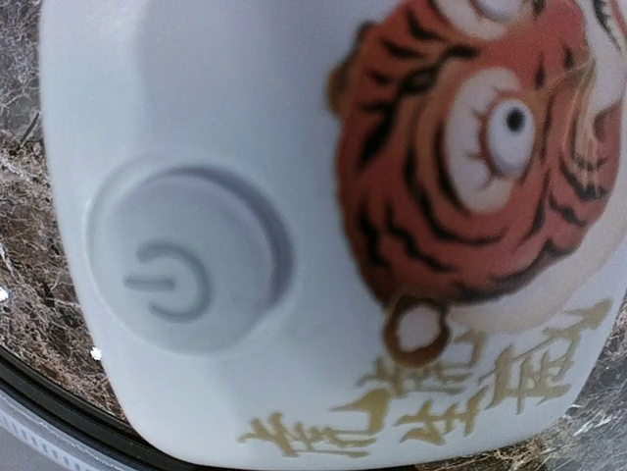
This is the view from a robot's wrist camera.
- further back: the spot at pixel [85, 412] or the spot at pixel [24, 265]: The spot at pixel [85, 412]
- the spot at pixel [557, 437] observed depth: 0.160 meters
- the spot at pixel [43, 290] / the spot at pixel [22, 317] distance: 0.034 meters
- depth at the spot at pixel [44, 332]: 0.137 meters
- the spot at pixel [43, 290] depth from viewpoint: 0.127 meters
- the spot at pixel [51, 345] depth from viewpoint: 0.140 meters
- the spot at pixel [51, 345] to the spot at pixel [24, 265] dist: 0.048 meters
